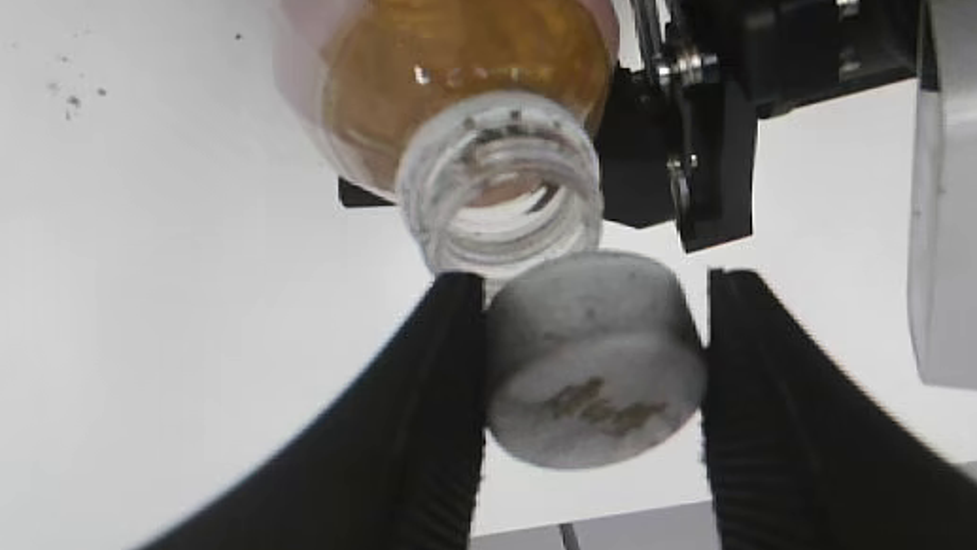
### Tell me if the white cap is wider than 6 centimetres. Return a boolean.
False

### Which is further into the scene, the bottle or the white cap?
bottle

